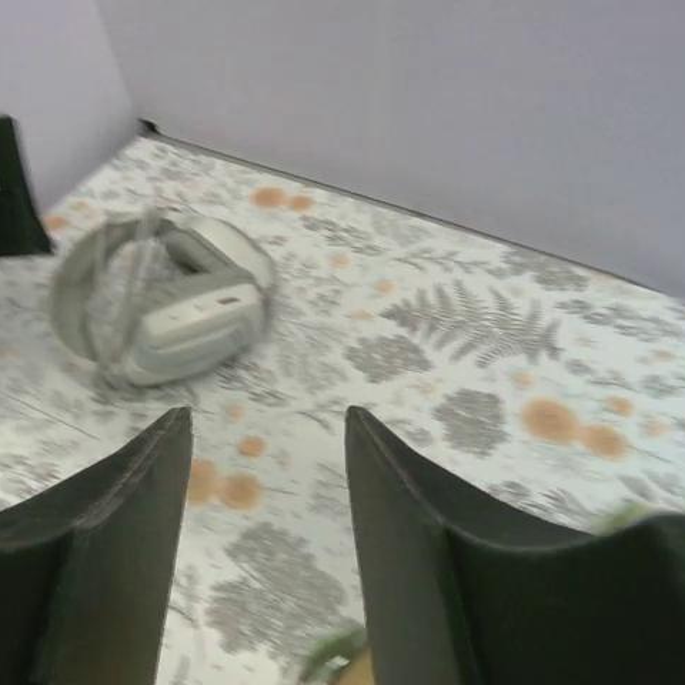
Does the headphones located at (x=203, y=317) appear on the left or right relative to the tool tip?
left
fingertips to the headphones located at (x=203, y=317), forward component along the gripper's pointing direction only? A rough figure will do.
21 centimetres
